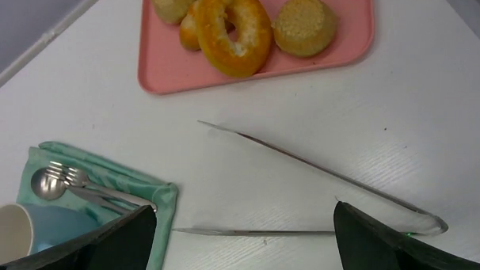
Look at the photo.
If the pink tray near <169, 69> stays put, which way does the golden bread roll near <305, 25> go to reach it, right or left?
=> Left
Which way in the image, up or down, should the robot move the pink tray near <169, 69> to put it at the golden bread roll?
=> Up
